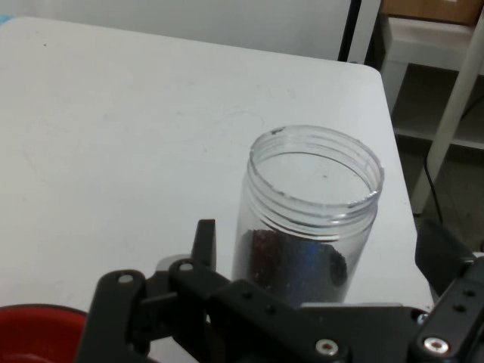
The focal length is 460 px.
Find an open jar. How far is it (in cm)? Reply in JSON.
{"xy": [310, 219], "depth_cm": 18.6}
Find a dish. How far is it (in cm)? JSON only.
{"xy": [34, 332], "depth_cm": 26.6}
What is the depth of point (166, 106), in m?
0.577
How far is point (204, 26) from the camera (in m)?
1.133
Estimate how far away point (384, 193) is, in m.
0.474
